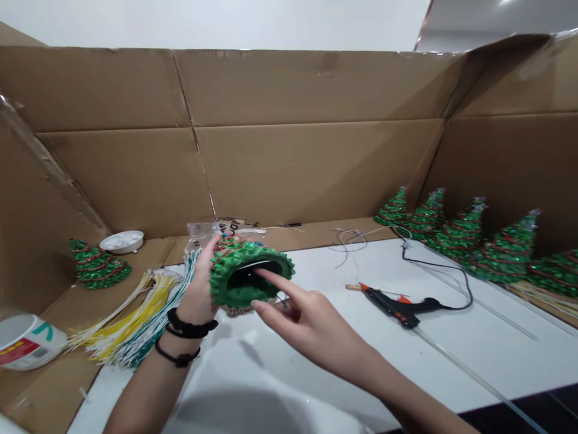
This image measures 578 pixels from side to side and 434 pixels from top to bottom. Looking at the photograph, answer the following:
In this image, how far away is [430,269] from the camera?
56.1 cm

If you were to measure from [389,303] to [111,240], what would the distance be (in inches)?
29.99

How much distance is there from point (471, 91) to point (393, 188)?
1.237 feet

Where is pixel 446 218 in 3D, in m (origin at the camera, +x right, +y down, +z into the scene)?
(0.547, 0.004, 0.762)

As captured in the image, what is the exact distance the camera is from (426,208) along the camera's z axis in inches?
25.38

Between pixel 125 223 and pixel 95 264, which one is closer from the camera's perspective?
pixel 95 264

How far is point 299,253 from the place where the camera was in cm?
58.6

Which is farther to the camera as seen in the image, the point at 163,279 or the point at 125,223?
the point at 125,223

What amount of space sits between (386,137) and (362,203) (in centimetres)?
30.0

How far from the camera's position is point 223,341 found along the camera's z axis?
0.34 m

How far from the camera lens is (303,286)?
0.47 m

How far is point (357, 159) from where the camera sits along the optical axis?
67.0 cm

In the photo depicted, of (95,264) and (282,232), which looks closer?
(95,264)

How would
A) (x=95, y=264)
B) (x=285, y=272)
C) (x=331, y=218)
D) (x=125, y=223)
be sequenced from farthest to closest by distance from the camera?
1. (x=331, y=218)
2. (x=125, y=223)
3. (x=95, y=264)
4. (x=285, y=272)

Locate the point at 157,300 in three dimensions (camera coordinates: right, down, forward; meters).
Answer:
(-0.283, 0.240, 0.372)

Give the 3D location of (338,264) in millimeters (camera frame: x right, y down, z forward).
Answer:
(131, 175, 554)

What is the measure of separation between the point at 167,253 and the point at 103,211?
0.840ft

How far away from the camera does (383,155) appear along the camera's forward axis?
2.230 ft

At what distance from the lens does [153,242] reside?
0.58m

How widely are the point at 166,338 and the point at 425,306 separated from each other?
475 mm

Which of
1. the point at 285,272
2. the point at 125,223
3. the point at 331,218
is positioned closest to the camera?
the point at 285,272

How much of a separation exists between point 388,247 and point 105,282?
0.79m

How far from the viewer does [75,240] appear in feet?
1.15
